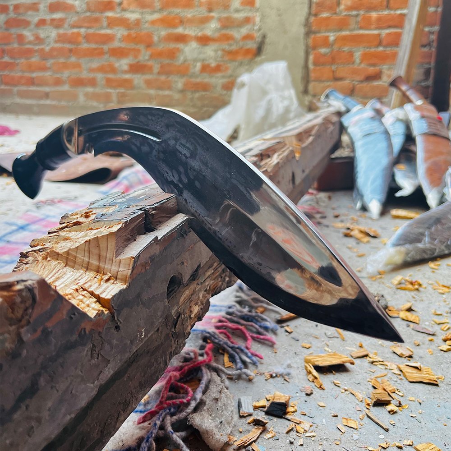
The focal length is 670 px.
the single red brick at (381, 21) overall length = 0.22 meters
